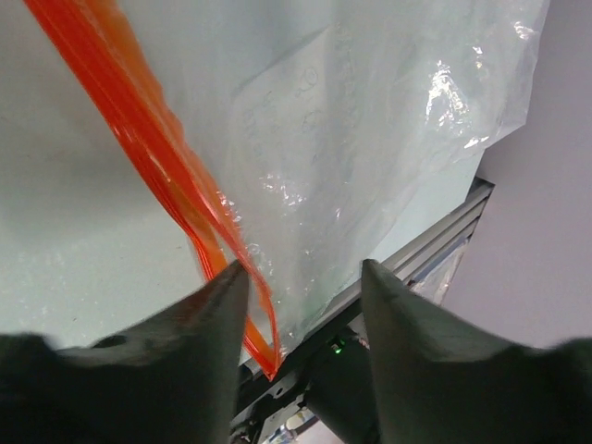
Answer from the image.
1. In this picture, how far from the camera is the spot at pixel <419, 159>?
28.8 centimeters
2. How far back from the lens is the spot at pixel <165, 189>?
13.2 centimeters
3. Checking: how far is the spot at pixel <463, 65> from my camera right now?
26.9 centimeters
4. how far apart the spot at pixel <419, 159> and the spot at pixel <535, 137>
22.6 centimeters
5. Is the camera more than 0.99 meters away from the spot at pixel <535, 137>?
no
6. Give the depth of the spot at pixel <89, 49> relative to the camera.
9.7 centimeters
